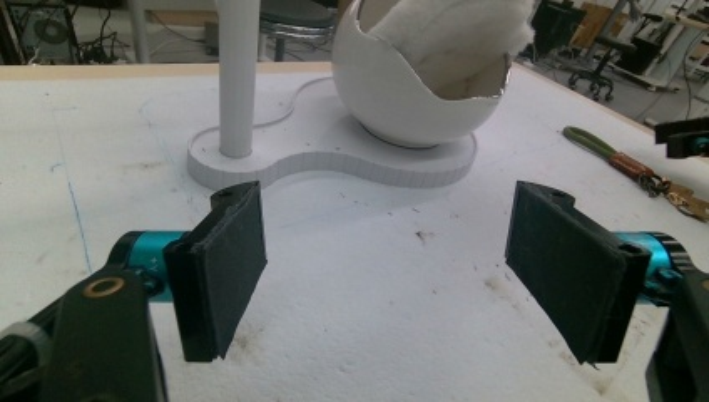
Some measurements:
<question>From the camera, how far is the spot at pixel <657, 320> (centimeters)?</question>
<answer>22.5</answer>
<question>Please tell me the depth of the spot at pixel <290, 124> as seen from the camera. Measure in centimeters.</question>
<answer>28.2</answer>
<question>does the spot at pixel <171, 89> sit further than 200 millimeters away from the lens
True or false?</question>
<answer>true</answer>
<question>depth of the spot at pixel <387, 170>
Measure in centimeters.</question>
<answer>26.6</answer>
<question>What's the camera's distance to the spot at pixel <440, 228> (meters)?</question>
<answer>0.246</answer>
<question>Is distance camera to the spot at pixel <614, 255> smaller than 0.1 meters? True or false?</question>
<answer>true</answer>
